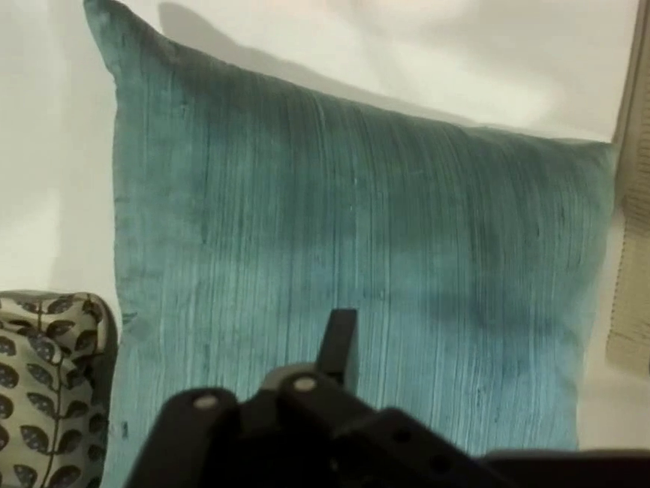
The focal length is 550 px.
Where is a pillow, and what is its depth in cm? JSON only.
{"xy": [310, 203], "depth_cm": 26.4}
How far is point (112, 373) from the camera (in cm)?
39.1
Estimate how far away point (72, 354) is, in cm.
37.5
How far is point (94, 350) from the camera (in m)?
0.387
